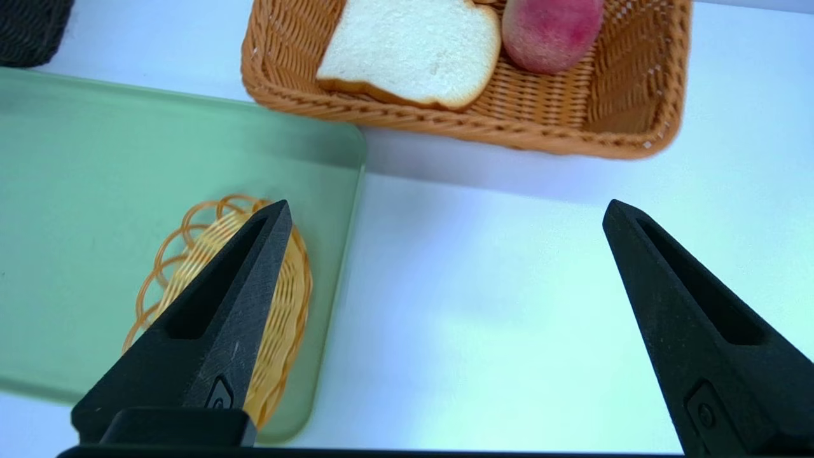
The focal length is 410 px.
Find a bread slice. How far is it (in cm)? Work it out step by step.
Position in the image: (414, 48)
Edge pixels: (330, 41), (497, 58)
Apparent span = √((497 − 330)² + (58 − 41)²) = 168 px
Actual span ≈ 13.6 cm
Distance from the camera = focal length × actual span ÷ apparent span = 410 × 13.6 ÷ 168 = 33.2 cm
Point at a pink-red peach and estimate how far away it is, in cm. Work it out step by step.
Position in the image: (552, 27)
Edge pixels: (502, 37), (596, 37)
Apparent span = 596 − 502 = 94 px
Actual span ≈ 6.8 cm
Distance from the camera = focal length × actual span ÷ apparent span = 410 × 6.8 ÷ 94 = 29.7 cm
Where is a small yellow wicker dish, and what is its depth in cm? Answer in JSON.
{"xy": [281, 342], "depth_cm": 30.0}
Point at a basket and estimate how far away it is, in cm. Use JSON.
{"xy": [600, 110], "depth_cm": 32.9}
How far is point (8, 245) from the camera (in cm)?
35.2
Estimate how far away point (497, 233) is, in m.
0.338
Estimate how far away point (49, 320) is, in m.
0.338
